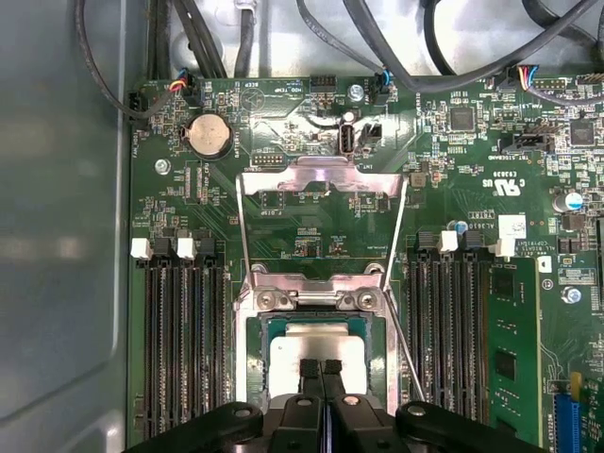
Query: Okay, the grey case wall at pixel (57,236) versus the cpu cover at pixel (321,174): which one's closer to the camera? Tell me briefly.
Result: It looks like the grey case wall is nearer.
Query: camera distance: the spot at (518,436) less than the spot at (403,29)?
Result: Yep.
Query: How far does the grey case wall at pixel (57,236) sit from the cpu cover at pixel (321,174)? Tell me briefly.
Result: ~11.0 centimetres
